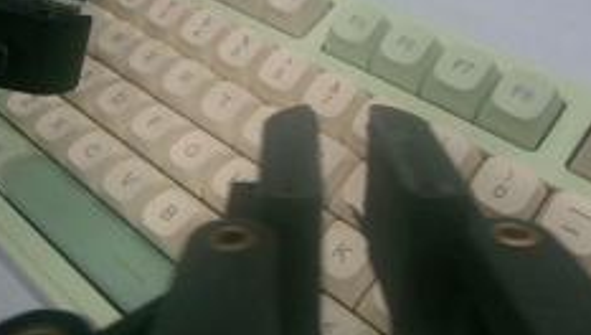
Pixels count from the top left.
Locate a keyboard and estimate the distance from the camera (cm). [475, 82], 15.5 cm
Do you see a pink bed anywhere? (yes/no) no
